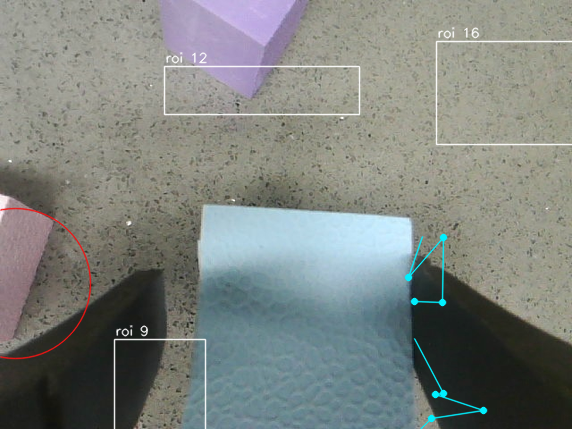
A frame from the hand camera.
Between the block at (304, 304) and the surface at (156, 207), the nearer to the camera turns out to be the block at (304, 304).
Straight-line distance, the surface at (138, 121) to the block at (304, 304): 172 mm.
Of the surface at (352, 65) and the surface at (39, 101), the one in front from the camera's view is the surface at (39, 101).
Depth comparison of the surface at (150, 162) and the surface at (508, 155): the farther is the surface at (508, 155).
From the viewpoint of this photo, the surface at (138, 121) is 244 mm away.
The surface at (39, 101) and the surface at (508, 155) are 284 mm apart.
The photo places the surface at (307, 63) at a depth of 274 mm.
